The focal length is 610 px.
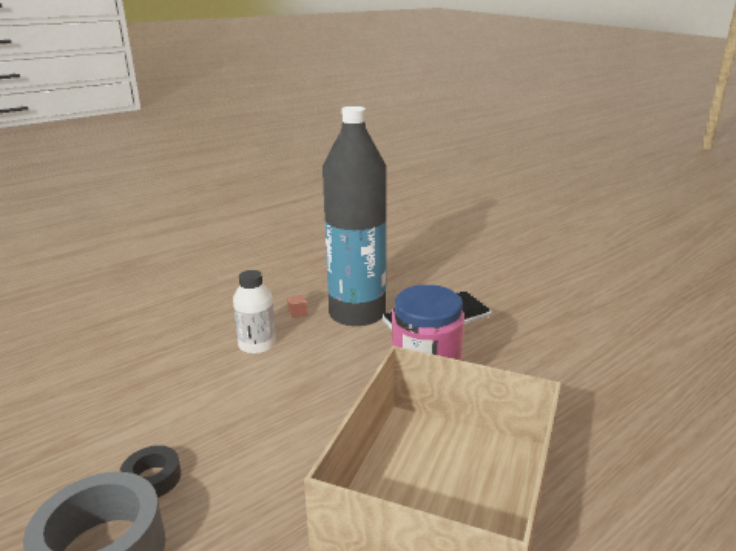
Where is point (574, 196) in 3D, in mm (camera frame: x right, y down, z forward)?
(478, -182, 1381)

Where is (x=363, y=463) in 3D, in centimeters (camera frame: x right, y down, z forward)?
(-0.4, 20.2, 66.6)

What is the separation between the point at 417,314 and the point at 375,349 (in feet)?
0.577

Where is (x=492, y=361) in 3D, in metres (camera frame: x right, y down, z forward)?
(0.171, 0.118, 0.827)

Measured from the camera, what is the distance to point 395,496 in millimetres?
626

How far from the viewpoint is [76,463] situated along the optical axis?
0.683m

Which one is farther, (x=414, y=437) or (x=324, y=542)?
(x=414, y=437)

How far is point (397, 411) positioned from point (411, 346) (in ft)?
0.283

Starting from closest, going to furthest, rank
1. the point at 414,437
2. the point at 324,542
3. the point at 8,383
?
the point at 324,542
the point at 414,437
the point at 8,383

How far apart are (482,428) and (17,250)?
91.2 cm

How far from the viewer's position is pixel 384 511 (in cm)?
51.5

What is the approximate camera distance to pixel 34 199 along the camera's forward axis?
4.530ft

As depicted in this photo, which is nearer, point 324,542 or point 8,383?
point 324,542

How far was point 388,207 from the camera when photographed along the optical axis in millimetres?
1328

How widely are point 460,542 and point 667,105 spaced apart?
220.5 centimetres

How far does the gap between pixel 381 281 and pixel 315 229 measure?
1.201 ft

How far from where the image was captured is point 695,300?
0.963 meters

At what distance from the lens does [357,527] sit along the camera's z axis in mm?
537

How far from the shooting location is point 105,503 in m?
0.604

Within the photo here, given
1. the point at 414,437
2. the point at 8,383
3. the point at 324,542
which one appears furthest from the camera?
the point at 8,383

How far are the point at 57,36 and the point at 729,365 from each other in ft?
6.551

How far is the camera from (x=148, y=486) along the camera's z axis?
588 mm
